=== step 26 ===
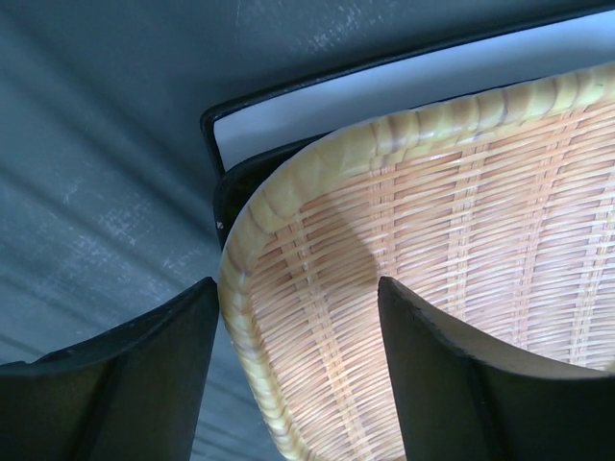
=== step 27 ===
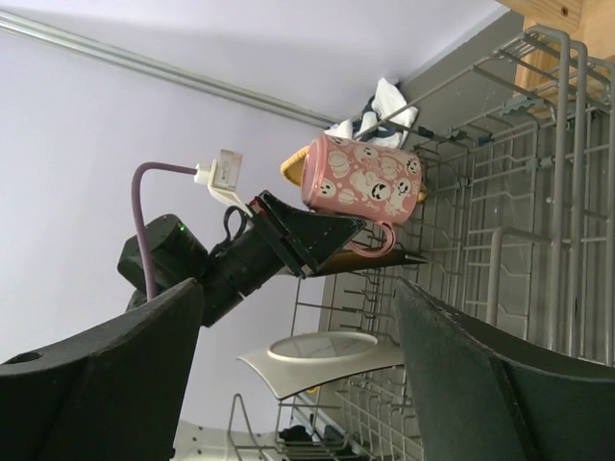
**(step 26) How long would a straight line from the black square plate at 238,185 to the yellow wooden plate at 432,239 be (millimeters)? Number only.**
79

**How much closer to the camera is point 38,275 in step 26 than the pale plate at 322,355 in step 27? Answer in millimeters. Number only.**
327

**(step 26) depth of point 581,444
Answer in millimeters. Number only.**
46

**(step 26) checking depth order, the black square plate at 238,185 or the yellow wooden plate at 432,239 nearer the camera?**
black square plate

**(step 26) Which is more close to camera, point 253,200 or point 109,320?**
point 253,200

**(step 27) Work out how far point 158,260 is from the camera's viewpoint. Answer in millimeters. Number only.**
340

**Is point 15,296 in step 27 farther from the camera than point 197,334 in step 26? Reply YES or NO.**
YES

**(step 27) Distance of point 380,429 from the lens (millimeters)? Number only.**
592

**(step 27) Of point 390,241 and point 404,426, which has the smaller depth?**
point 390,241

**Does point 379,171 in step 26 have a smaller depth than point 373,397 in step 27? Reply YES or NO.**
YES

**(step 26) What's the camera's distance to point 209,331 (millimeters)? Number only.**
135

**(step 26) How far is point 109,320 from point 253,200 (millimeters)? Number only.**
116

